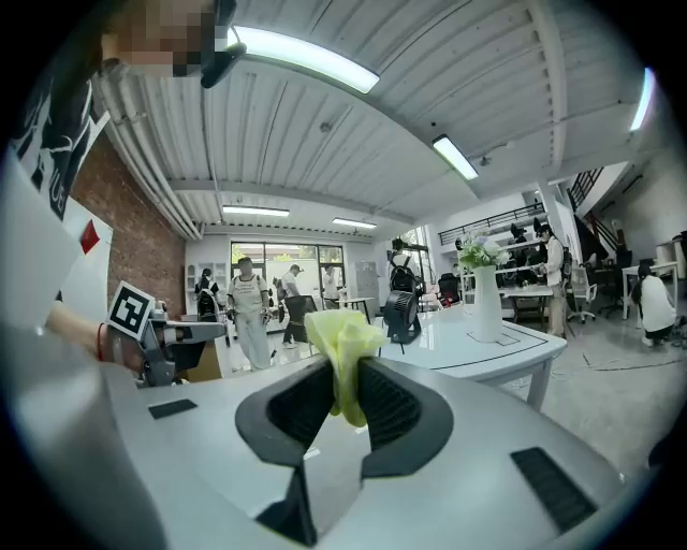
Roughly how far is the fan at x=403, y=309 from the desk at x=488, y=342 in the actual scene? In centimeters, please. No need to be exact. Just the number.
31
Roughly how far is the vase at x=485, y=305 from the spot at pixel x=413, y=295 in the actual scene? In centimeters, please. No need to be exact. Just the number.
25
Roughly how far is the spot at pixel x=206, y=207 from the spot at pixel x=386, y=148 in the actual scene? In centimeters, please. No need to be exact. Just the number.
359
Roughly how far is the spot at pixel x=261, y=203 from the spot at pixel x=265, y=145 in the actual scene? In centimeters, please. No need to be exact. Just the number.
154
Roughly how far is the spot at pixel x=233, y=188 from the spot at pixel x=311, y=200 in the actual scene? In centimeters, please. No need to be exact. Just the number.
140
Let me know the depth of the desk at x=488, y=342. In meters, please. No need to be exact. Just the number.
0.39
